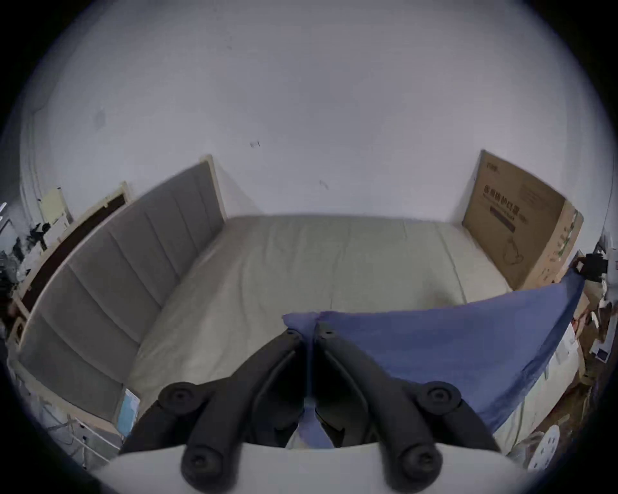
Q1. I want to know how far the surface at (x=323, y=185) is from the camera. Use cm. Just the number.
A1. 89.5

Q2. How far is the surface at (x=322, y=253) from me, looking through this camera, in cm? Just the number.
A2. 72.3

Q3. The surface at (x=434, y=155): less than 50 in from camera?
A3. yes

